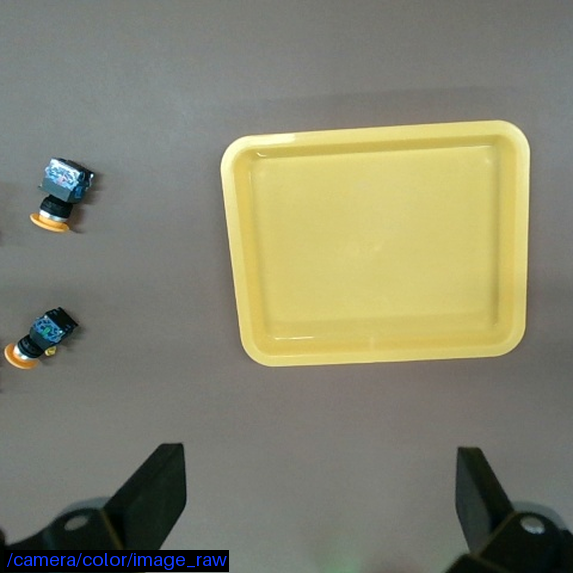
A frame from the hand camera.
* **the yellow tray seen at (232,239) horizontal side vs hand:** Left.
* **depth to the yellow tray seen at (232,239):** 52.4 cm.
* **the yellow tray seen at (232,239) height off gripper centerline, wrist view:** 7.3 cm up.
